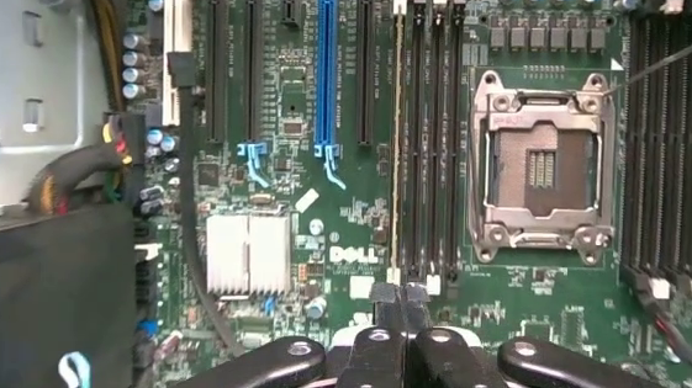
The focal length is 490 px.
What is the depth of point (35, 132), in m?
0.218
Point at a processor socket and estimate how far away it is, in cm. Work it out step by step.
Position in the image: (542, 144)
Edge pixels: (539, 248), (543, 90)
Apparent size = √((543 − 539)² + (248 − 90)²) = 158 px
Actual size ≈ 8.4 cm
Distance from the camera = focal length × actual size / apparent size = 490 × 8.4 / 158 = 26.1 cm
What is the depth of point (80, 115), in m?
0.249
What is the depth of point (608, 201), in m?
0.259
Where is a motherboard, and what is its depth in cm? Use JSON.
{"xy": [421, 116], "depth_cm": 26.2}
